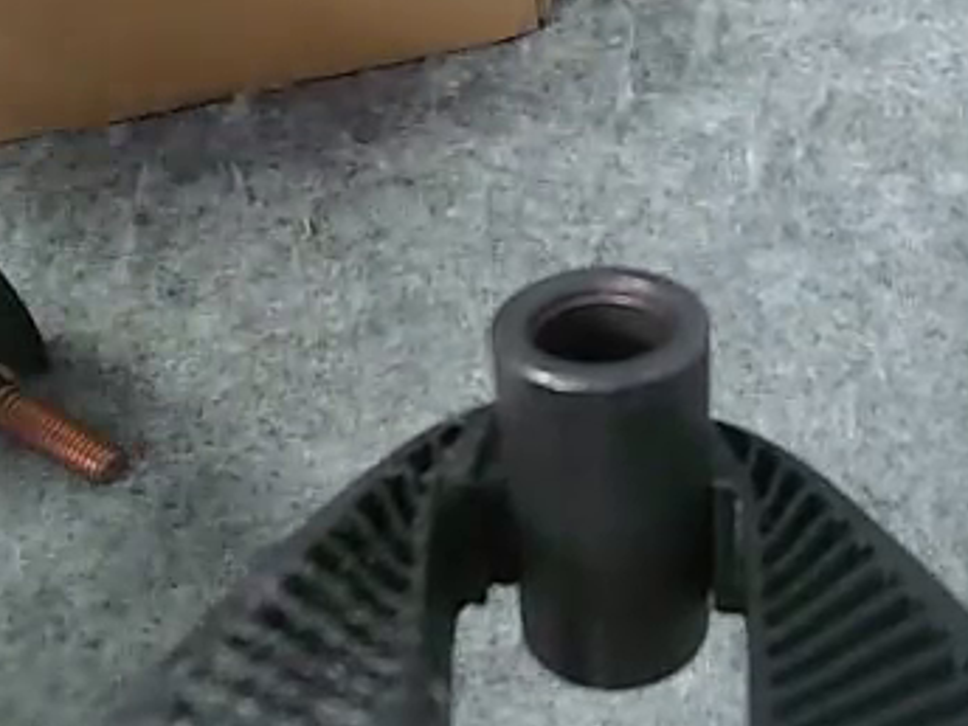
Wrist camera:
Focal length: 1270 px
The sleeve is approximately 0.8 inches in width.
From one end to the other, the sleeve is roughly 1.7 inches.
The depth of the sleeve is 4.3 inches.
